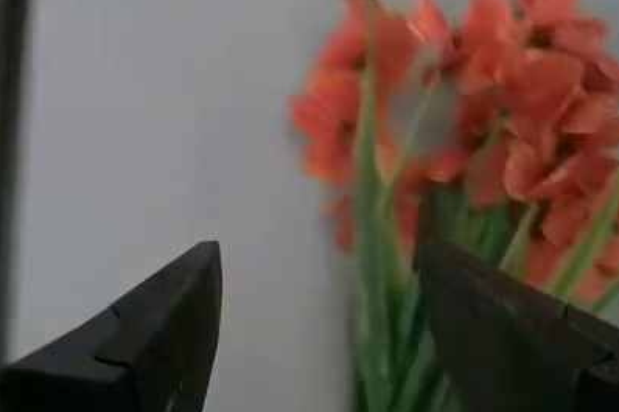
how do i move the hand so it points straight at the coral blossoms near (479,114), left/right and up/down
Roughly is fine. 5 cm to the right; 2 cm up
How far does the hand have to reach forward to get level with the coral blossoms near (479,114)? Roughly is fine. 6 cm
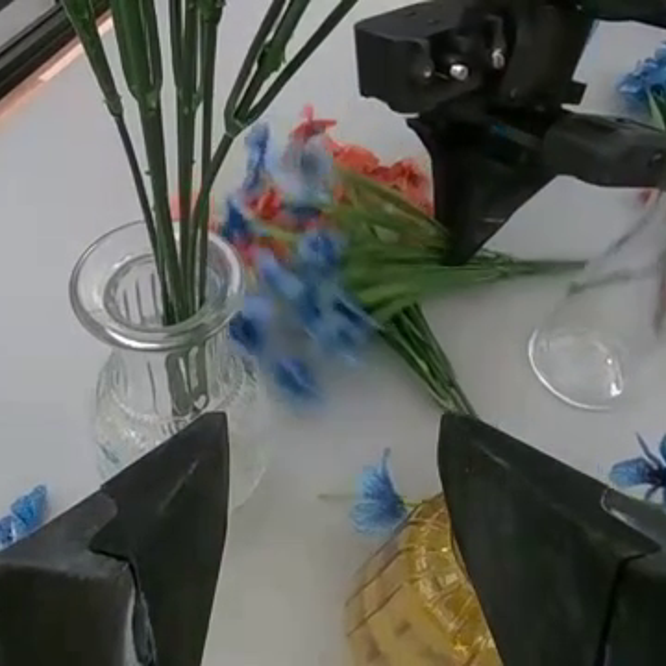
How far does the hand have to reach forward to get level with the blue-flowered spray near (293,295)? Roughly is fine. 23 cm
